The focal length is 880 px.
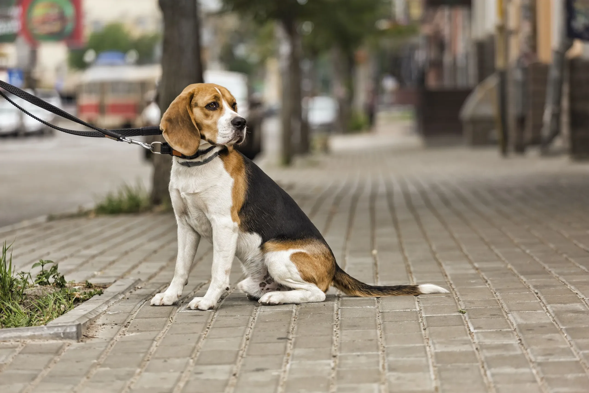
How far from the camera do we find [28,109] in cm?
3875

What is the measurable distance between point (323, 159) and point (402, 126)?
27.8 metres

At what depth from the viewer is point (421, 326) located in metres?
4.71

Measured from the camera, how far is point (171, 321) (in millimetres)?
4961

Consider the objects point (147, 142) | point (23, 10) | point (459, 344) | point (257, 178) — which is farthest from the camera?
point (23, 10)

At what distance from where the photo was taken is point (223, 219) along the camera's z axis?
507 cm

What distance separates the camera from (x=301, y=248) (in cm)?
521

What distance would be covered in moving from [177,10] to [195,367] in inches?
304

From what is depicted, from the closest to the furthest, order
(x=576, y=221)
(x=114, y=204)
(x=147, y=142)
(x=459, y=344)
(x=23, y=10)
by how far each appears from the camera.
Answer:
1. (x=459, y=344)
2. (x=576, y=221)
3. (x=114, y=204)
4. (x=147, y=142)
5. (x=23, y=10)

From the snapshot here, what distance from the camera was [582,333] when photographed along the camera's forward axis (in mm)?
4445

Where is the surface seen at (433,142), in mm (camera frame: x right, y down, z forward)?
(4286, -1675, 27172)

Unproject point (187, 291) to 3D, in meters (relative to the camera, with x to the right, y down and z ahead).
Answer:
(-0.72, 0.64, 5.95)

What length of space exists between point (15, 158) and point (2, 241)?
16.5m

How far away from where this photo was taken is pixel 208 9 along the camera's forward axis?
19406 mm

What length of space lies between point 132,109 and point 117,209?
3501 cm

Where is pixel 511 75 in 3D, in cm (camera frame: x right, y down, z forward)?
(525, -294, 2130)

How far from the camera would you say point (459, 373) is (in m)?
3.86

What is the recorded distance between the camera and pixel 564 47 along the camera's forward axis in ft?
52.8

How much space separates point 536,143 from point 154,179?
12.0 meters

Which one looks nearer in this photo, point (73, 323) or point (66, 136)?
point (73, 323)

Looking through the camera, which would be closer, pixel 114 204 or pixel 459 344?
pixel 459 344

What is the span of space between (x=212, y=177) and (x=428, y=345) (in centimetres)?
159

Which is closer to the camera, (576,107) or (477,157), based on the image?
(576,107)
